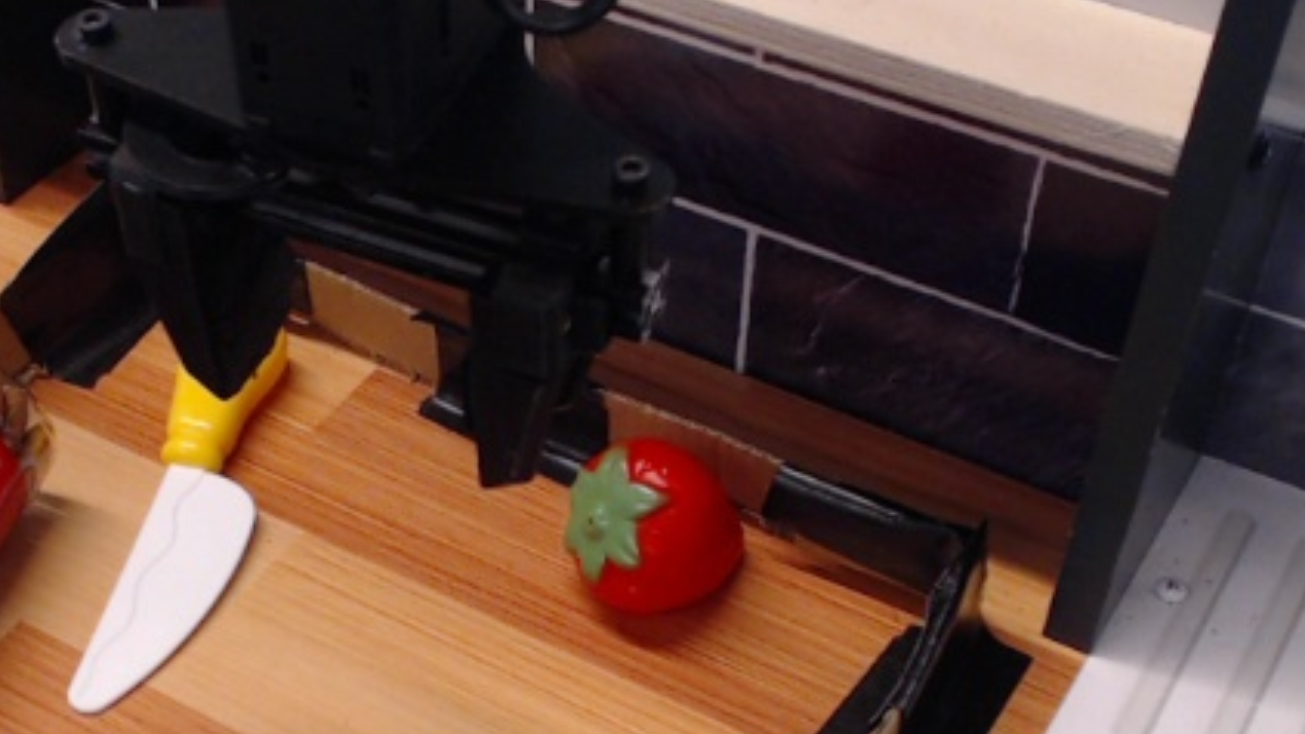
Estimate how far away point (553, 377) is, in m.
0.295
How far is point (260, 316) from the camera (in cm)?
34.2
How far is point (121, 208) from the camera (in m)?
0.305
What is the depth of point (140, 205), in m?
0.302
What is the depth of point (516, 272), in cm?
28.5
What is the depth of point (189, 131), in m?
0.303
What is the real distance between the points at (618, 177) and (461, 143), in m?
0.025
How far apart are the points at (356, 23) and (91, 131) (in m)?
0.072
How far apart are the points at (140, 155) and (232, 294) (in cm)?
3.5
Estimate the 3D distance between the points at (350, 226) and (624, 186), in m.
0.049
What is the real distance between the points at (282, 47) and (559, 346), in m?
0.061
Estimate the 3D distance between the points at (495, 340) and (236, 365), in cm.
6.7
